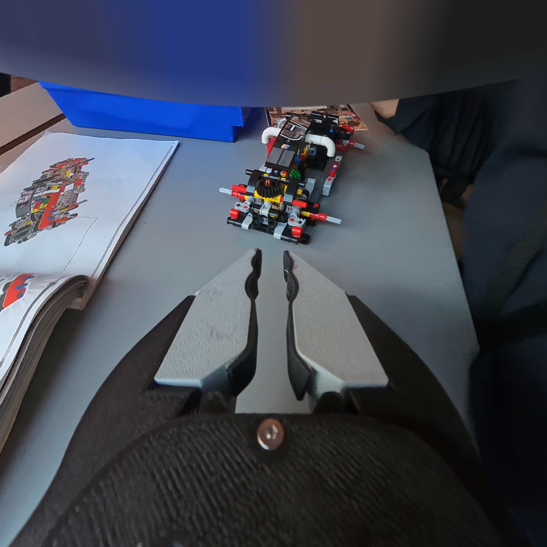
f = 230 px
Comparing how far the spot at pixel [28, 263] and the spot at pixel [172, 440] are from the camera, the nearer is the spot at pixel [172, 440].
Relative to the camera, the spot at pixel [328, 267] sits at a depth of 22 cm.
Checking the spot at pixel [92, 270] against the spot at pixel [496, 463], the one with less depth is the spot at pixel [496, 463].
